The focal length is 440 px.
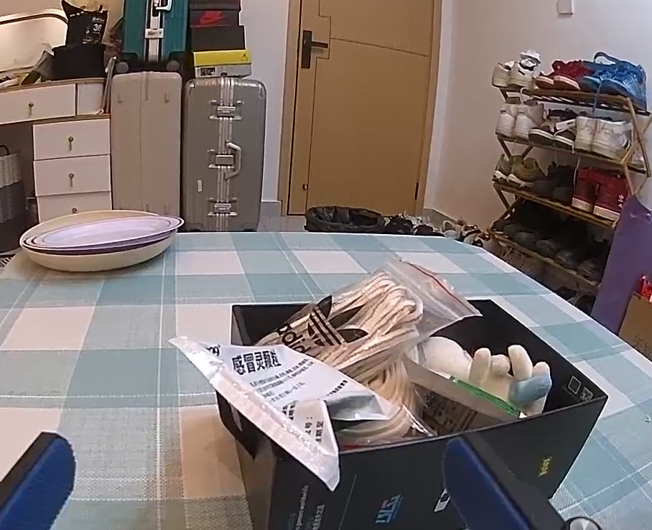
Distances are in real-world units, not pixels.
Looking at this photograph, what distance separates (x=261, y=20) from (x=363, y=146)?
934 millimetres

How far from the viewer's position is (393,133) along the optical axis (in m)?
2.572

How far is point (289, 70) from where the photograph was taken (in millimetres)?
2233

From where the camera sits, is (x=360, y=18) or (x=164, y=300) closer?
(x=164, y=300)

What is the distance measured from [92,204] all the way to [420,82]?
1965 mm

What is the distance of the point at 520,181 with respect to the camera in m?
1.678

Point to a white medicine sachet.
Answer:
(278, 396)

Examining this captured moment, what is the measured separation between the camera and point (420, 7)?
231.5 cm

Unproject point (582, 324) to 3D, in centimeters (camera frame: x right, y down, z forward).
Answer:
(31.3, 6.2, 46.6)

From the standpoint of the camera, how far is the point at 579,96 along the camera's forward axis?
1.333m

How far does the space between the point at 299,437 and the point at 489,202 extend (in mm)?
2326

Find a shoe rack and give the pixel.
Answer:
(571, 161)

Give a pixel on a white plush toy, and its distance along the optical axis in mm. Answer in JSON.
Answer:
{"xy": [486, 369], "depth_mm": 229}

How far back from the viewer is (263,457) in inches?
5.94

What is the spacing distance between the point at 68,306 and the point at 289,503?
0.315 metres

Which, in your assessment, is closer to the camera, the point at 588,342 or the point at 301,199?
the point at 588,342

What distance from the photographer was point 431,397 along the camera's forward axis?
200mm

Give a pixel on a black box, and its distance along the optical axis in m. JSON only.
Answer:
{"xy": [414, 498], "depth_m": 0.163}

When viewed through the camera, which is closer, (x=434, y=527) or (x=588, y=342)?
(x=434, y=527)

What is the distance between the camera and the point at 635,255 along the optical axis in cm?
115.5

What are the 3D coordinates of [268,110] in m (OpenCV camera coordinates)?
(-0.292, -0.838, 2.278)
